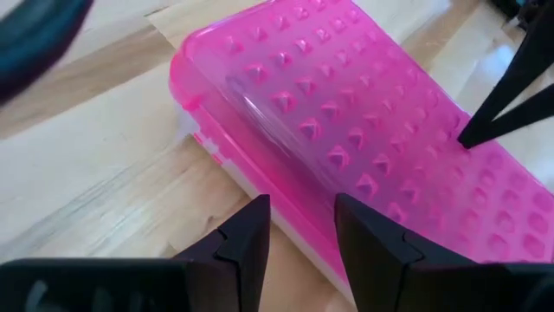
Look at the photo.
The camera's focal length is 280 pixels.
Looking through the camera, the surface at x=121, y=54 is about 17.6cm away.
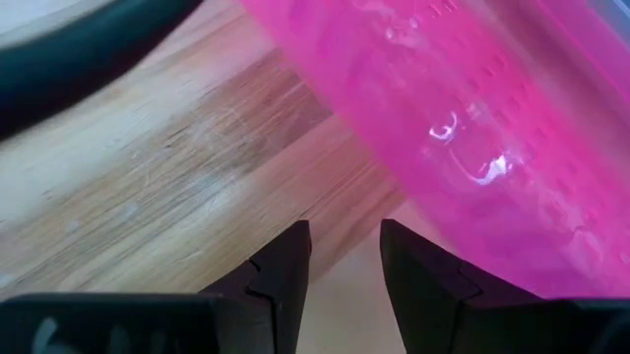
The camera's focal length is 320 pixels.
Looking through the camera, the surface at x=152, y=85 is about 11.2cm away.
